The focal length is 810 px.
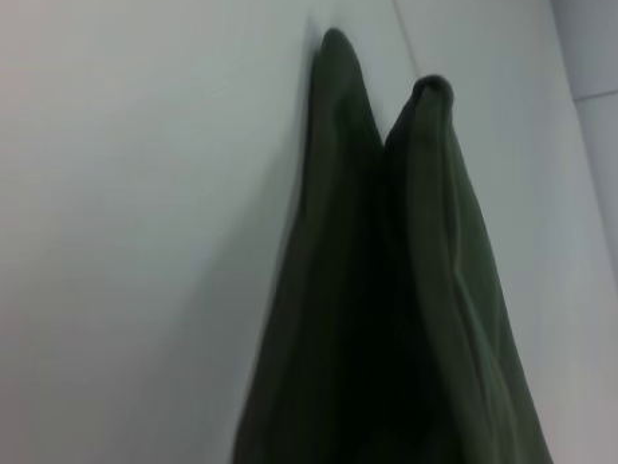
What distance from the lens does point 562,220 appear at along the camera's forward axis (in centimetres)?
71.3

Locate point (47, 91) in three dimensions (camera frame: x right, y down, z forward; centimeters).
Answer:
(-4.4, -2.4, 13.6)

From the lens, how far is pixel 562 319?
0.63 m

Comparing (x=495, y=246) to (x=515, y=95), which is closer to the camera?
(x=495, y=246)

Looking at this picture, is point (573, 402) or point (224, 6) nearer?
point (224, 6)

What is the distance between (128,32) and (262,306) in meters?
0.07

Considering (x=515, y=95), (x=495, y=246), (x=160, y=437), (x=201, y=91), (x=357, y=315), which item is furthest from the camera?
(x=515, y=95)

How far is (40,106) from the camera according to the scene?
134 mm

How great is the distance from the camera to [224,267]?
18.3cm

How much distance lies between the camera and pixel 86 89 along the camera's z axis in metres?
0.15

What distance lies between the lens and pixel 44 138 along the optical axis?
0.440 feet

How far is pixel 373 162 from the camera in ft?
0.86

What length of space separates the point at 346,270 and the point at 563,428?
384 millimetres

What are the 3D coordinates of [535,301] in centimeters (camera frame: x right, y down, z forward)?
(14.5, 4.4, 53.7)

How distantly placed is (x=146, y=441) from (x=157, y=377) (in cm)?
1.2

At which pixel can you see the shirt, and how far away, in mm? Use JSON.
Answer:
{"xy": [409, 354], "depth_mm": 234}

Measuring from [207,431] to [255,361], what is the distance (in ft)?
0.09

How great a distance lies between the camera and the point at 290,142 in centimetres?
22.6
